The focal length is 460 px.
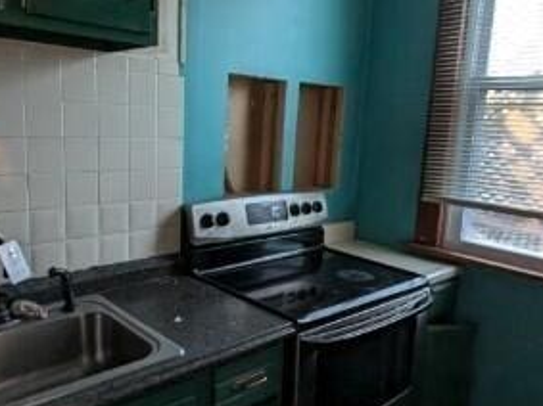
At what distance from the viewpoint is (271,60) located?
1.90 meters

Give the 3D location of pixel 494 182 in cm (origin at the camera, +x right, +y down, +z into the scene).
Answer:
(92, -9, 192)

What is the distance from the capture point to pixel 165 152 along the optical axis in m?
1.65

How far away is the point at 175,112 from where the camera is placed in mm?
1644

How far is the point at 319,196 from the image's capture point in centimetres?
211

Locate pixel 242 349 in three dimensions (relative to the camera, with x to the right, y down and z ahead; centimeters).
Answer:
(-8, 38, 125)

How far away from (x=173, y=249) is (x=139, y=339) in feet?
1.67

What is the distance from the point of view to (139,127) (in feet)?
5.14

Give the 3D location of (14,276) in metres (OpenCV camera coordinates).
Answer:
(-0.74, 0.20, 1.32)

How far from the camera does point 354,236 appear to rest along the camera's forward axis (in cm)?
247

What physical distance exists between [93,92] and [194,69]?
0.39 metres

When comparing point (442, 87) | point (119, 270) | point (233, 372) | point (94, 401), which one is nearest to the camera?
point (94, 401)

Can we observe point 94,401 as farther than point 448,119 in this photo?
No

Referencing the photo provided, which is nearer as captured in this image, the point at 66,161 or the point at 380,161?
the point at 66,161

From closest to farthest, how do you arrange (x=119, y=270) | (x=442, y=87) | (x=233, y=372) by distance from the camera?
(x=233, y=372)
(x=119, y=270)
(x=442, y=87)

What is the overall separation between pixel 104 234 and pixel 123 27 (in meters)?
0.70

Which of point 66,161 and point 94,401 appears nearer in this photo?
point 94,401

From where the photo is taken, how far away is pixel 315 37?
2.03 m

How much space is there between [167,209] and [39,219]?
440mm

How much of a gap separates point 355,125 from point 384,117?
0.15m

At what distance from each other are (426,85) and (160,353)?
5.35 ft

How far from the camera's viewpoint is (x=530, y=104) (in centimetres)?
179

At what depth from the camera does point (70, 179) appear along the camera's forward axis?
145 centimetres
